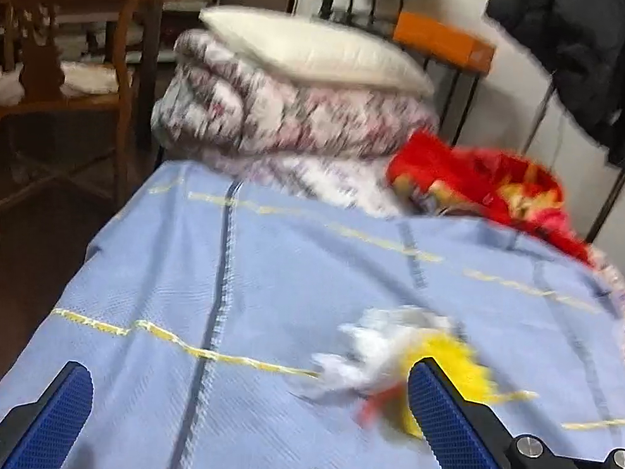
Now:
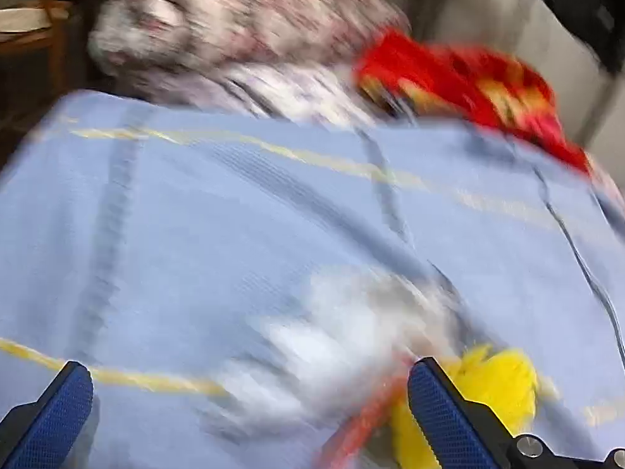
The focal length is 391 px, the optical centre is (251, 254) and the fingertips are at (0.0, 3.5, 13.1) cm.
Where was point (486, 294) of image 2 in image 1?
[484, 336]
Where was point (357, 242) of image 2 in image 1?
[391, 291]
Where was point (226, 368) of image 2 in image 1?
[308, 360]
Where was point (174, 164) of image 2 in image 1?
[260, 226]
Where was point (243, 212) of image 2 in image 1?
[313, 265]
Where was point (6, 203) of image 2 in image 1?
[132, 234]
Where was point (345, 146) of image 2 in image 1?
[382, 228]
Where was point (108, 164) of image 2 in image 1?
[219, 220]
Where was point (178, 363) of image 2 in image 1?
[276, 356]
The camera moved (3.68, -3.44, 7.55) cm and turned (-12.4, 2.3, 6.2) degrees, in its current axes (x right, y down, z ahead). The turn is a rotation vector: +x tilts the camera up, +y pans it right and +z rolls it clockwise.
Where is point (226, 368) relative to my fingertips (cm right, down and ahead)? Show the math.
Same point in image 1: (308, 360)
Lens distortion: small
Without the rotation = (308, 360) rotated by (12.4, -2.3, -6.2) degrees = (297, 267)
Shift in y = 267 − 368 = -101 px
Pixels from centre = 267 − 254 = 13 px
Depth = (focal length × move down − pixels from centre × move ahead) / shift = (391 × (-3.44) − 13 × 7.55) / (-101) = (-1345.04 − 98.15) / (-101) = -1443.19 / (-101) = 14.3 cm
Right of the camera = (x − centre x) × depth / focal length = (226 − 251) × 14.3 / 391 = -0.9 cm
Down from the camera = (y − centre y) × depth / focal length = (368 − 254) × 14.3 / 391 = 4.2 cm
Offset = (right, down, depth) − fingertips = (-0.9, 4.2, 14.3) − (0.0, 3.5, 13.1) = (-0.9, 0.7, 1.2) cm
Between the fingers? maybe
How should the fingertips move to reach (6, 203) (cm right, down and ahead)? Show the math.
Same point in image 1: (132, 234)
Lens distortion: too large to triangulate
Estimated depth ≈ 18.9 cm
Right of the camera ≈ -13.9 cm
Down from the camera ≈ -2.9 cm
Offset = (right, down, depth) − fingertips = (-13.9, -2.9, 18.9) − (0.0, 3.5, 13.1) = (-13.9, -6.4, 5.8) cm
Between the fingers? no
